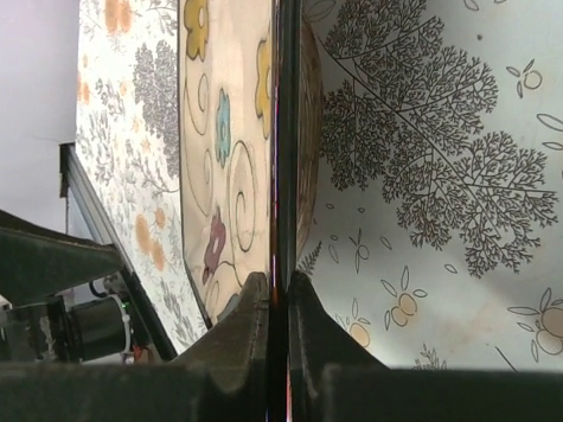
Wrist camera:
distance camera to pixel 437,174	17.7 centimetres
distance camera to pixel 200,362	7.8 centimetres
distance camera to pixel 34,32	57.2 centimetres
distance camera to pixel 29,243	22.4 centimetres
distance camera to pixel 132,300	49.9 centimetres
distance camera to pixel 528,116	14.7 centimetres
